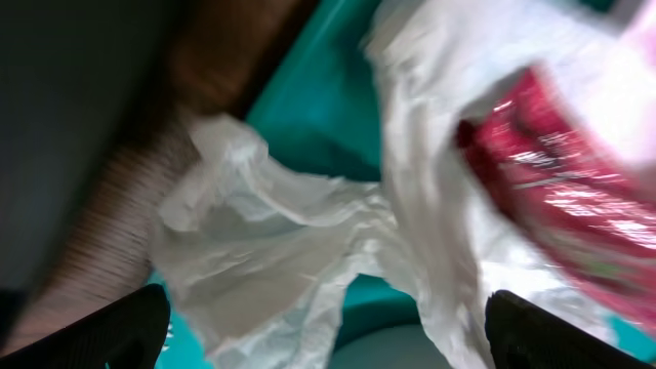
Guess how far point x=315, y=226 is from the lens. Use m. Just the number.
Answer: 0.114
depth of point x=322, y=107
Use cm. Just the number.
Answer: 10.9
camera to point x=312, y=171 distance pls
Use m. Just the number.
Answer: 0.118
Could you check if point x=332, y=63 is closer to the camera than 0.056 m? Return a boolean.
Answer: False
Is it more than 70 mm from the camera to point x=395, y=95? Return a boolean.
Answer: True
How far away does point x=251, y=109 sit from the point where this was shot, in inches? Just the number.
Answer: 4.2
